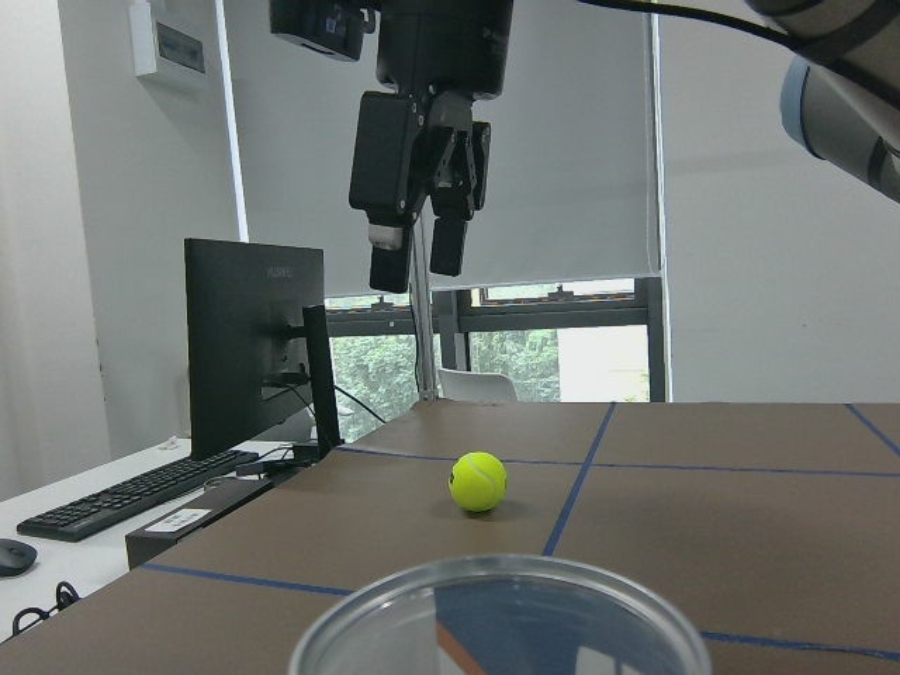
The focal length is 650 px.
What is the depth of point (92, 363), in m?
2.052
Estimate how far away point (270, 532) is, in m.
0.732
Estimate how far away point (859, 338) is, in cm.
215.0
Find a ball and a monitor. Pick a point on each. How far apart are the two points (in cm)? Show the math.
Ball: at (480, 474), depth: about 73.5 cm
Monitor: at (258, 333), depth: about 107.8 cm
Gap across the image: about 38.6 cm
Depth gap = 107.8 - 73.5 = 34.3 cm
Total distance = sqrt(gap across the image^2 + depth gap^2) = sqrt(38.6^2 + 34.3^2) = 51.6 cm
